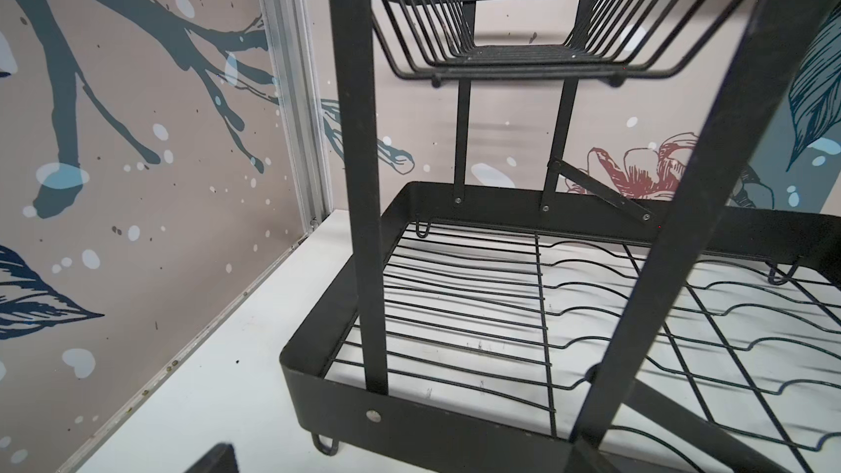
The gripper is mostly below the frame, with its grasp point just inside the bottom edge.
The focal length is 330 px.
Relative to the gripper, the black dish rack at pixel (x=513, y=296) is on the right.
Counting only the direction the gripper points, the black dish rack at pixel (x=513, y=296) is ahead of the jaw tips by 21.9cm.
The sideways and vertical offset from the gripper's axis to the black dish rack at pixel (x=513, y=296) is 11.5cm to the right and 8.6cm down.
